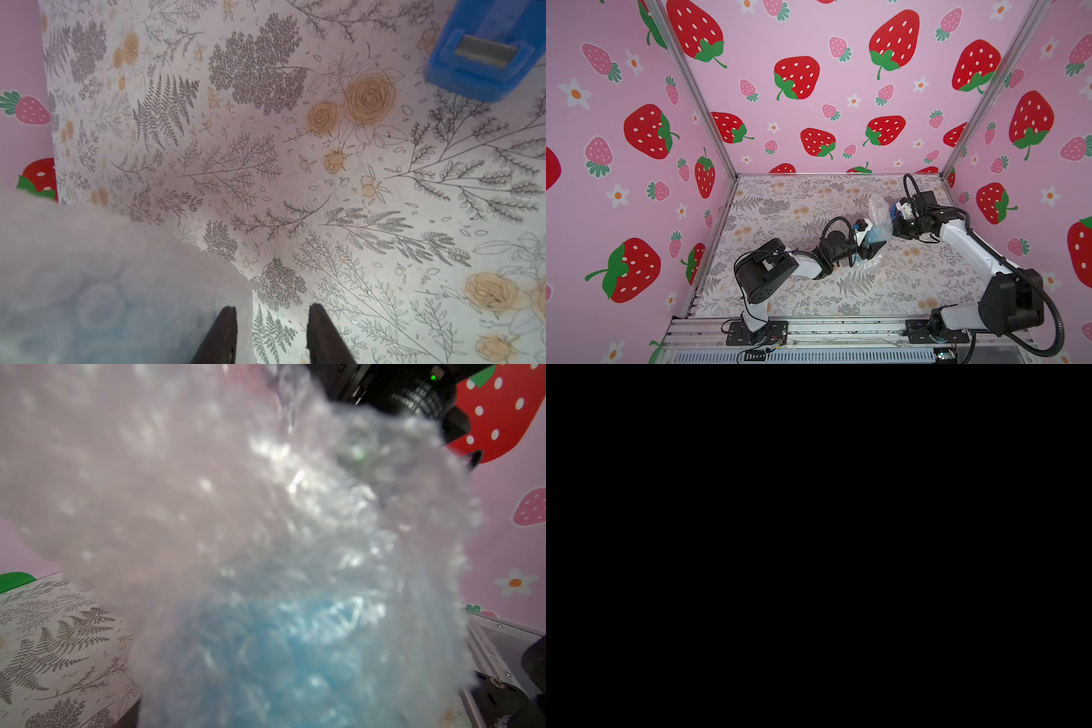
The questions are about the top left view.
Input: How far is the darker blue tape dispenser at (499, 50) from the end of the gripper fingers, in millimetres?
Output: 169 mm
